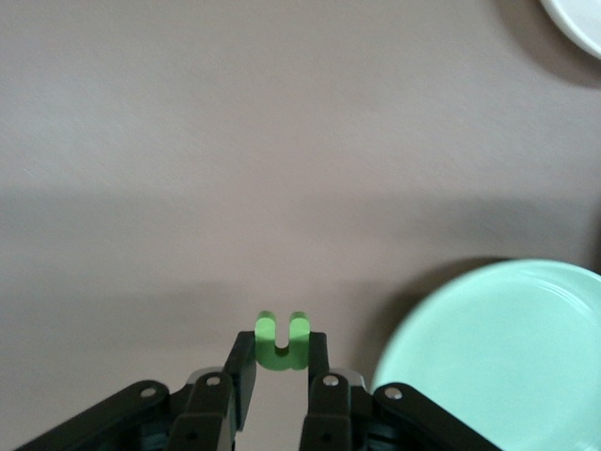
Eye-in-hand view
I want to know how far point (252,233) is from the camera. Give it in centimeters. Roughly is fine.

The camera is 24 cm from point (252,233).

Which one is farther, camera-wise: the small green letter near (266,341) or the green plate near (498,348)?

The green plate, by depth.

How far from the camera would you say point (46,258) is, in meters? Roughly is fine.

Around 0.24 m.

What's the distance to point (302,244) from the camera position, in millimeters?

That's 244 mm.

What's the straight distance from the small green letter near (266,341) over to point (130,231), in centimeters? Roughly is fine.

Looks like 14 cm.

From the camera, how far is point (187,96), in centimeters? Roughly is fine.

Somewhere near 23 cm.

